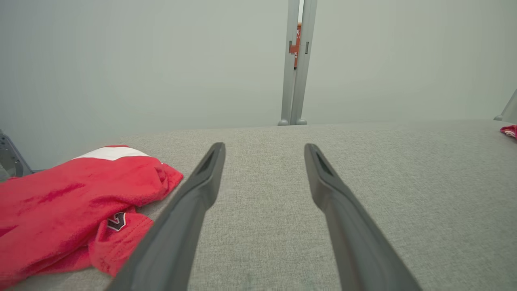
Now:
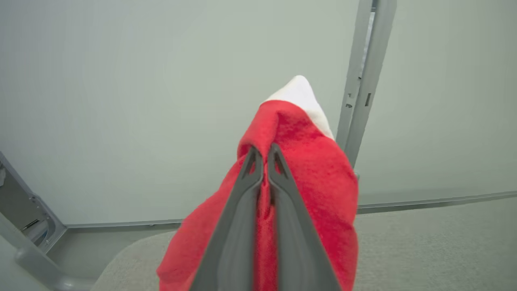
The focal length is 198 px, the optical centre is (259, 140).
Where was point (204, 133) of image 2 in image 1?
[169, 73]
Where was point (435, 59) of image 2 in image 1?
[357, 13]
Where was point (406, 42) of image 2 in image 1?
out of view
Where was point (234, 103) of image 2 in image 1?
[195, 45]
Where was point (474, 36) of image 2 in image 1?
out of view
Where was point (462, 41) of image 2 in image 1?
out of view
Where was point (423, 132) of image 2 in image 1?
[355, 80]
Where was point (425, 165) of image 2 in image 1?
[360, 113]
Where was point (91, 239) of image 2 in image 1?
hidden
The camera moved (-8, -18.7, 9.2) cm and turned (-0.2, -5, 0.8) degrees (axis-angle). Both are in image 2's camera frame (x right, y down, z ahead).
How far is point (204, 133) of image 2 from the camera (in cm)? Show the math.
Match in image 1: (169, 73)
Lens distortion: small
With the camera's turn undone = (169, 73) rotated by (0.2, 5, -0.8) degrees = (188, 76)
Shift in y = 76 - 133 = -57 px
Pixels from centre = 76 - 140 = -64 px
Depth = (focal length * move down - pixels from centre * move ahead) / shift = (198 * (-18.7) - (-64) * 9.2) / (-57) = (-3702.6 - (-588.8)) / (-57) = -3113.8 / (-57) = 54.6 cm
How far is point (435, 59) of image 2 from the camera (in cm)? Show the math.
Match in image 1: (357, 13)
Lens distortion: too large to triangulate
Depth by eye ~ 44.0 cm
